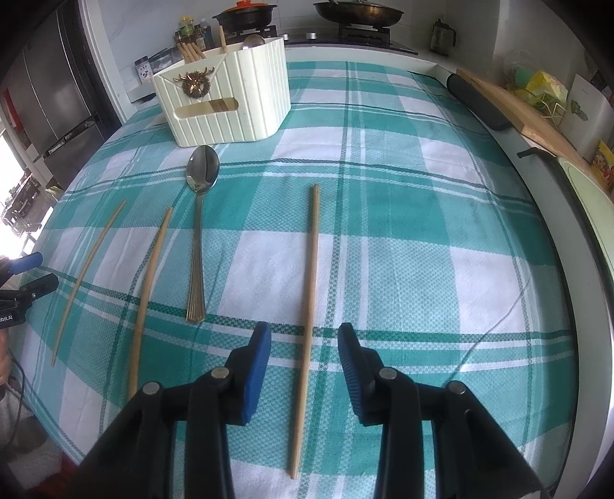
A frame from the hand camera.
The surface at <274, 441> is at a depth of 117 mm.
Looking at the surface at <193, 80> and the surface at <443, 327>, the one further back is the surface at <193, 80>.
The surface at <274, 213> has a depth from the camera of 204 mm.
